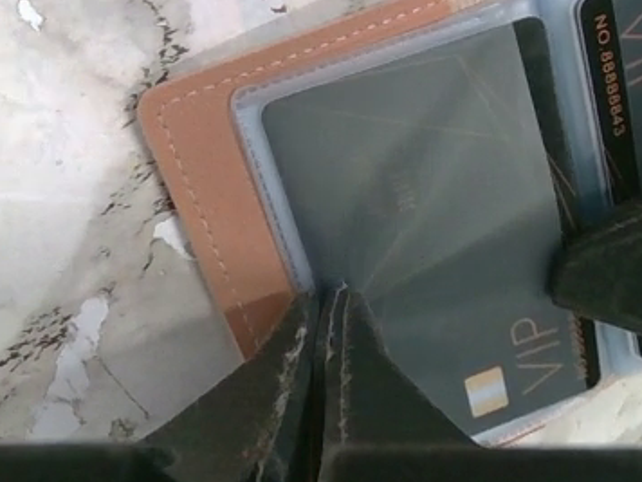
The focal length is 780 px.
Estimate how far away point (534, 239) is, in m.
0.161
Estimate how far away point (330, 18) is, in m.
0.144
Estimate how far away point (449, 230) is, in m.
0.154
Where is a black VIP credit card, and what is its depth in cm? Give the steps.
Location: (419, 176)
Edges: (317, 283), (570, 204)
Apparent size = sqrt((570 - 317)^2 + (283 - 204)^2) = 265 px
Actual size ≈ 5.5 cm
Distance = focal length * actual size / apparent size = 780 * 5.5 / 265 = 16.2 cm
